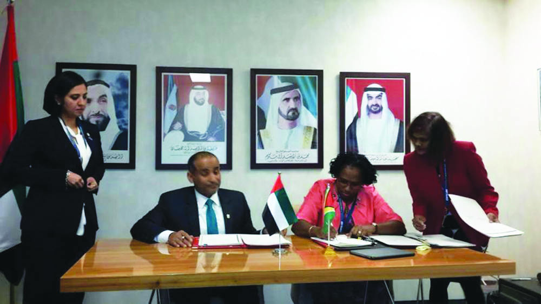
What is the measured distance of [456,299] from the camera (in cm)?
372

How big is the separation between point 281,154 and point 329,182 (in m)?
0.86

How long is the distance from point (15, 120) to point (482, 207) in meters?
3.02

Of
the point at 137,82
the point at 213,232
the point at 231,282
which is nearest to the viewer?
the point at 231,282

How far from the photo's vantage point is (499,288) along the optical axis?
279 cm

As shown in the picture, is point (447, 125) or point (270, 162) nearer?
point (447, 125)

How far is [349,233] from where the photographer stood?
2.37m

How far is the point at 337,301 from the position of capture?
231cm

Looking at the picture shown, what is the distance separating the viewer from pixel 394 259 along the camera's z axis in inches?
71.9

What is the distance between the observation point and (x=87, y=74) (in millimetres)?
3354

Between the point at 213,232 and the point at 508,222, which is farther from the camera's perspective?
the point at 508,222

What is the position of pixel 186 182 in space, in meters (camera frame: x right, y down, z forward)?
(-0.66, 0.24, 3.46)

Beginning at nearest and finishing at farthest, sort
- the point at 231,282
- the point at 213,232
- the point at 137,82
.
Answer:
the point at 231,282 < the point at 213,232 < the point at 137,82

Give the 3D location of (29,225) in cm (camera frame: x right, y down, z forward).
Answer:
(-130, 40, 238)

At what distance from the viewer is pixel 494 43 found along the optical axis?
3.79 meters

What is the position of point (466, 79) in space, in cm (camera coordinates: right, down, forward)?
(166, -62, 376)

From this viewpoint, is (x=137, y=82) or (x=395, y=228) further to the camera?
(x=137, y=82)

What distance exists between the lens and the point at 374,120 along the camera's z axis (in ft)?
11.8

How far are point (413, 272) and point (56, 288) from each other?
1902 mm

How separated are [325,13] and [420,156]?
1644mm

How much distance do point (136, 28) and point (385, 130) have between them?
2.14m

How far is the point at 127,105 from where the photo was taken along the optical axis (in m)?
3.39

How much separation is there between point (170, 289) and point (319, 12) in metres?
2.53
